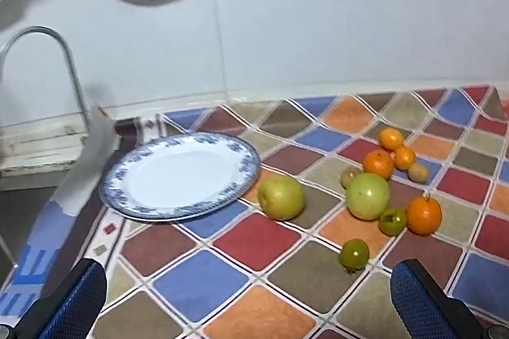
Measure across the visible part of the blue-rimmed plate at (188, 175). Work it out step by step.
Real size ≈ 21.6 cm
Edges: (101, 190), (260, 164)
Apparent size = √((260 - 101)² + (190 - 164)²) = 161 px
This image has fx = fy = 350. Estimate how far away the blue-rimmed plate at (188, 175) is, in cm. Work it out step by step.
Distance = focal length · real size / apparent size = 350 · 21.6 / 161 = 47.0 cm
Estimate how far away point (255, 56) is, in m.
0.553
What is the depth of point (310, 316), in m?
0.261
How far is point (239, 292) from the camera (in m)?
0.291
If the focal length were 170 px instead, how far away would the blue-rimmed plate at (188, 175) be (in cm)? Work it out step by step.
Distance = focal length · real size / apparent size = 170 · 21.6 / 161 = 22.8 cm
